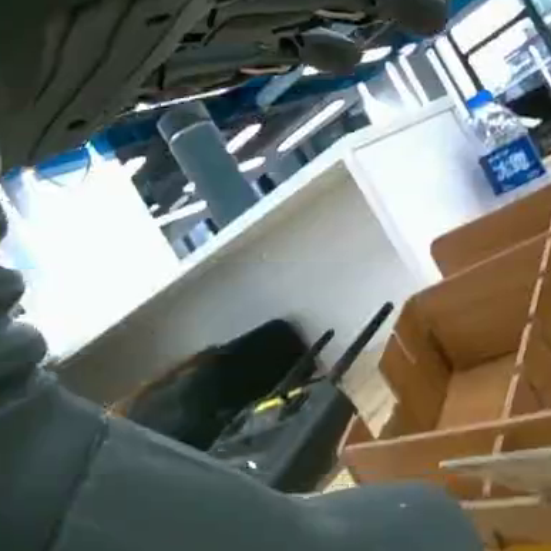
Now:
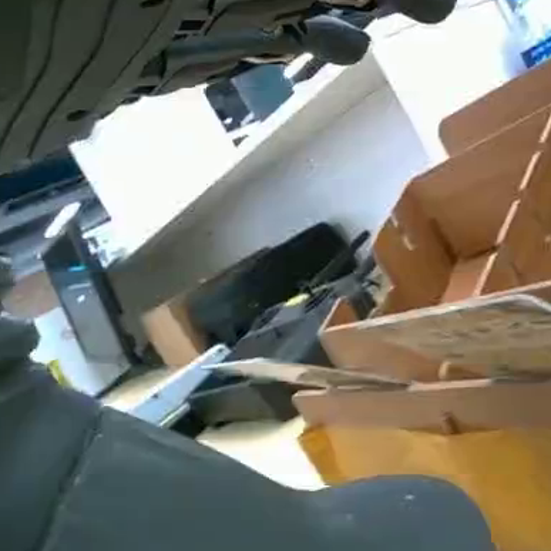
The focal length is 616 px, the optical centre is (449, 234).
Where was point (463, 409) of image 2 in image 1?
[506, 523]
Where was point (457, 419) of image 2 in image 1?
[502, 533]
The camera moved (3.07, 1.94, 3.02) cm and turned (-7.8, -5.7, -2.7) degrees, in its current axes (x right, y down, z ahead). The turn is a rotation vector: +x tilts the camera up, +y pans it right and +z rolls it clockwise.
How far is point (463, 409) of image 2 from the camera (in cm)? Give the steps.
Match in image 1: (506, 523)
Lens distortion: small
With the camera's turn undone = (506, 523) rotated by (7.8, 5.7, 2.7) degrees = (553, 433)
Shift in x = 553 - 463 = 90 px
Pixels from centre = 553 - 449 = 104 px
Depth = (focal length * move right - pixels from centre * move ahead) / shift = (616 * 3.07 - 104 * 3.02) / 90 = (1891.12 - 314.08) / 90 = 1577.04 / 90 = 17.5 cm
